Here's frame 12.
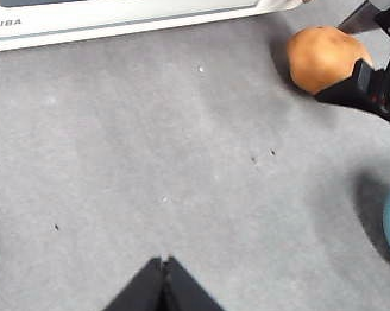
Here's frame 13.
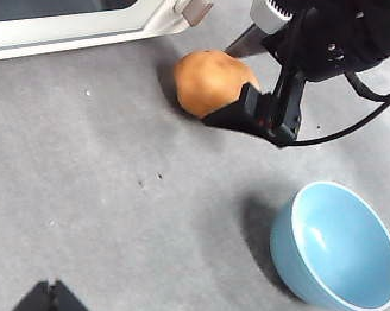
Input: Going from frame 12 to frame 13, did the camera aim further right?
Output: Yes
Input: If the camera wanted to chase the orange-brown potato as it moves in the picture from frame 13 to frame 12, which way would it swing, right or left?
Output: Right
